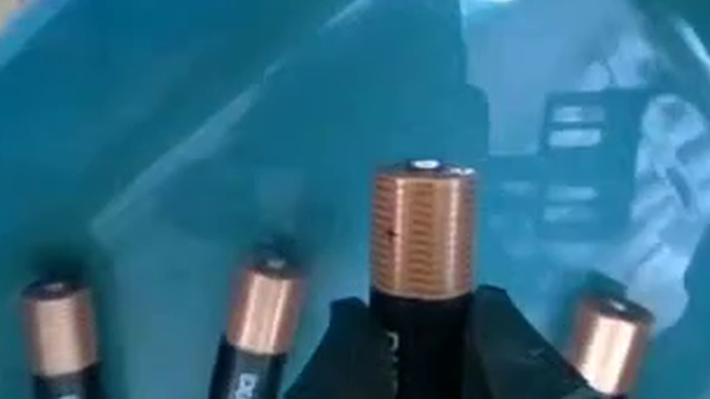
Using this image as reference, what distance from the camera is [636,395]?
16.0cm

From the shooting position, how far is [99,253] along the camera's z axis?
0.500 feet

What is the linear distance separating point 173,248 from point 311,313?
31mm

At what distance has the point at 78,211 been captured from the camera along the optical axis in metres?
0.146

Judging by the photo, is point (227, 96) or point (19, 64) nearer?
point (19, 64)

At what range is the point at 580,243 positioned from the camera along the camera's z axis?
0.499ft

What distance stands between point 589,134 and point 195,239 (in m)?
0.079

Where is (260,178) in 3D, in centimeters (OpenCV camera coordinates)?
(-1.9, -0.4, 14.8)

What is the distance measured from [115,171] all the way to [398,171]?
68 millimetres

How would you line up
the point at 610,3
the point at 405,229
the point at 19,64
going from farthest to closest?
the point at 610,3
the point at 405,229
the point at 19,64

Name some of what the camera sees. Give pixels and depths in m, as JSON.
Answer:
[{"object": "copper-tipped battery", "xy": [421, 288], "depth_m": 0.098}]

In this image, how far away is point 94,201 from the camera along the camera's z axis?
14.7 centimetres

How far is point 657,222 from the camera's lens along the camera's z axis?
0.151 metres

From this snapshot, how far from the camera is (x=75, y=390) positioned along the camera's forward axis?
0.491ft

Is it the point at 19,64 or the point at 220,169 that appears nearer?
the point at 19,64

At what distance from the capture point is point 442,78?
14.3cm

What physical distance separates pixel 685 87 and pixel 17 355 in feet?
0.470

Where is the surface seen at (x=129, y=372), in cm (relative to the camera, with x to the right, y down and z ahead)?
(-4.9, 3.7, 16.1)
